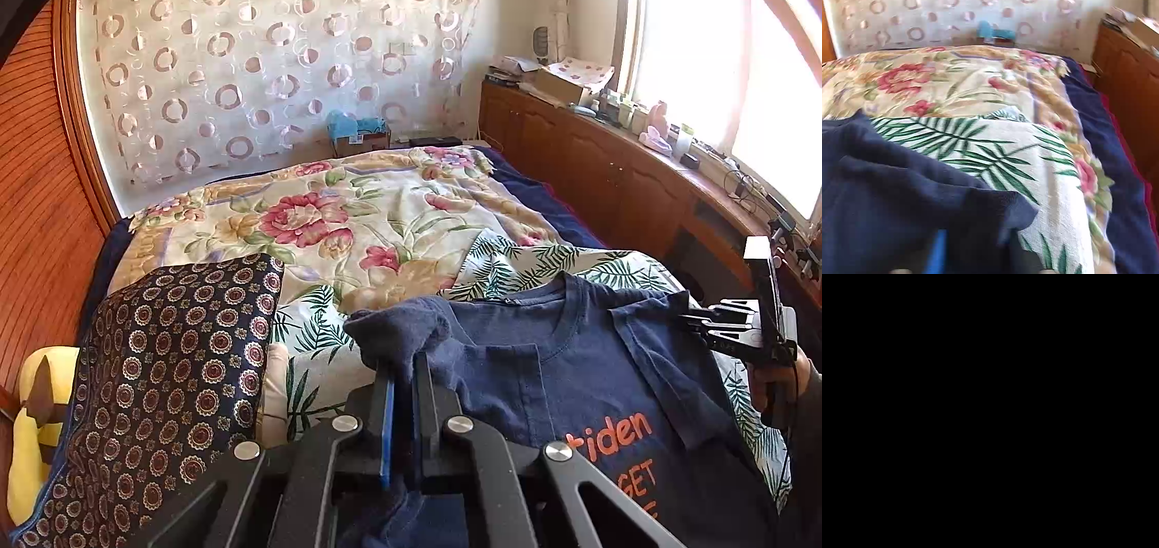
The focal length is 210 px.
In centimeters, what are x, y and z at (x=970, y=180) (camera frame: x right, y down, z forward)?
(-1.4, 3.0, 14.5)

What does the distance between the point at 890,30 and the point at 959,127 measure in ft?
6.210

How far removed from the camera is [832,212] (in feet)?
0.389

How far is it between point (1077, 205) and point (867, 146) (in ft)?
0.582

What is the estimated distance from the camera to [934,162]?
154 millimetres

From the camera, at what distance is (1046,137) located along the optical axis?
197 mm

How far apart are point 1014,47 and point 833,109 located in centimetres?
127.3

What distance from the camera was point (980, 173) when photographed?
16.3 cm

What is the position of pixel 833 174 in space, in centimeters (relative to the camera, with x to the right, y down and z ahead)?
(-13.3, 2.6, 14.6)

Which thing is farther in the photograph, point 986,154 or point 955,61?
point 955,61

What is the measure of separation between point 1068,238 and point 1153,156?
1.171 m

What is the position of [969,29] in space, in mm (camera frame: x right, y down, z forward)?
(-158, -919, 1639)

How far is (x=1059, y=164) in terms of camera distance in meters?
0.174

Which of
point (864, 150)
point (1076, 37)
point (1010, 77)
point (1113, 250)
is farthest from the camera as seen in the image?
point (1076, 37)

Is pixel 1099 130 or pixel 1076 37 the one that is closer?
pixel 1099 130

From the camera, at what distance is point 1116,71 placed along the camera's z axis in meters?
1.340

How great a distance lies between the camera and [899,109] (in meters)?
0.656

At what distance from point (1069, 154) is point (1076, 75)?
931mm

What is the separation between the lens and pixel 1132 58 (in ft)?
3.699

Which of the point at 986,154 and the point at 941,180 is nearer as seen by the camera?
the point at 941,180

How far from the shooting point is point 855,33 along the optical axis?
157.0 cm

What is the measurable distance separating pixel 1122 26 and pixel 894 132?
5.659 ft

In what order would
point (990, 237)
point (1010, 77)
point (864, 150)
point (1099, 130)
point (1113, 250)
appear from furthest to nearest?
1. point (1010, 77)
2. point (1099, 130)
3. point (1113, 250)
4. point (864, 150)
5. point (990, 237)
